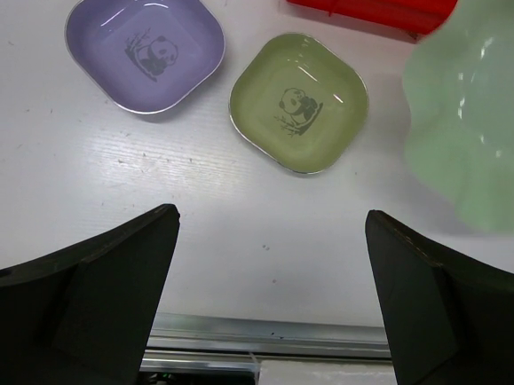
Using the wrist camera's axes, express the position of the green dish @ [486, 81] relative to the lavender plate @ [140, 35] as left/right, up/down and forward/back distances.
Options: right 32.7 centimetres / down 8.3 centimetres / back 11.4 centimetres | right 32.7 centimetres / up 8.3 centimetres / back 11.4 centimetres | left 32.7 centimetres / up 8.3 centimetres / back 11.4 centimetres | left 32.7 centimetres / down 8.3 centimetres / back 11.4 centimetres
right 32.7 centimetres / down 8.3 centimetres / back 11.4 centimetres
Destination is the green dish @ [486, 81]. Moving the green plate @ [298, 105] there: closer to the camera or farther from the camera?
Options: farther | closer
closer
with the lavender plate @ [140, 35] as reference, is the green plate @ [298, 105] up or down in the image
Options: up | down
down
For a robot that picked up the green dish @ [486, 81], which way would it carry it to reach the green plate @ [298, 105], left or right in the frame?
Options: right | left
left
